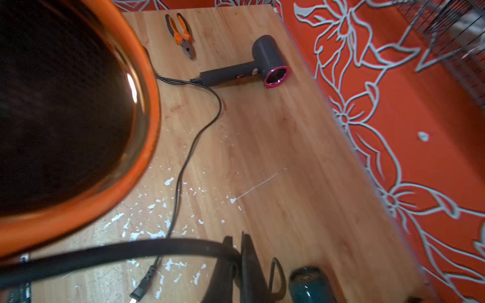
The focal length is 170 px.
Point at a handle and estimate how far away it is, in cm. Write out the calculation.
Pixel: (213, 77)
Endpoints: (200, 80), (256, 68)
Span in pixels = sqrt((256 - 200)^2 + (80 - 68)^2) = 57 px
True span: about 15.0 cm
Distance = focal length * true span / span in pixels = 170 * 15.0 / 57 = 44.7 cm
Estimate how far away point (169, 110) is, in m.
0.411
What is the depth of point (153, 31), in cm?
48.2
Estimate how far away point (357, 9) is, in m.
0.407
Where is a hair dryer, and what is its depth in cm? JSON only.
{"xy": [268, 65], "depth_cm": 43.6}
